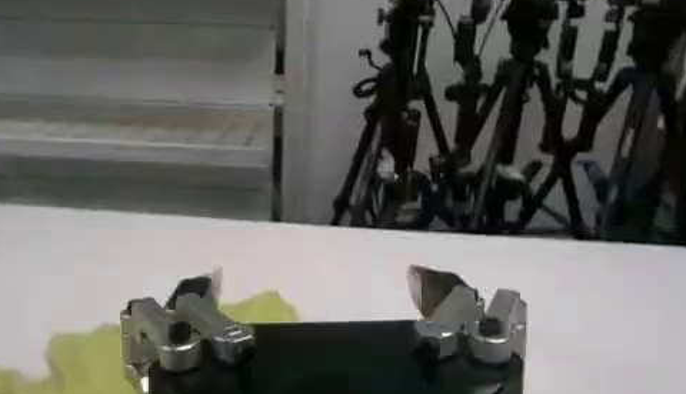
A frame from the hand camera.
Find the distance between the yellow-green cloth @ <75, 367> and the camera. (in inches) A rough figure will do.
The camera is 10 inches from the yellow-green cloth @ <75, 367>.
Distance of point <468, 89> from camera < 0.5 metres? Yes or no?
No.
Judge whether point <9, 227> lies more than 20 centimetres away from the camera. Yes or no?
Yes.
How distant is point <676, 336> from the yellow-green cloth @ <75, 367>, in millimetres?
That's roughly 396 millimetres.
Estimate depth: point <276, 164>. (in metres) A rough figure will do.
Around 0.81 metres.
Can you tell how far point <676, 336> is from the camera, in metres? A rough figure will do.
Estimated at 0.35 metres.
